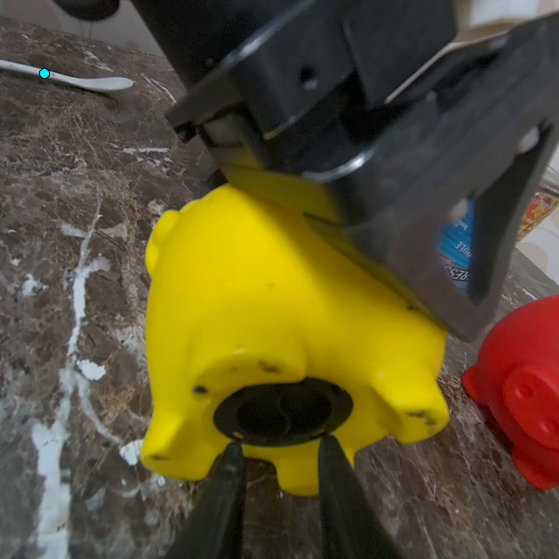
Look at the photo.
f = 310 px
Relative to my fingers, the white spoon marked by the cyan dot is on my left.
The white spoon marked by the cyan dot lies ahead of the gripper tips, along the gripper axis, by 254 mm.
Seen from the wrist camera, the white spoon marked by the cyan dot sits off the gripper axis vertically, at 115 mm up.
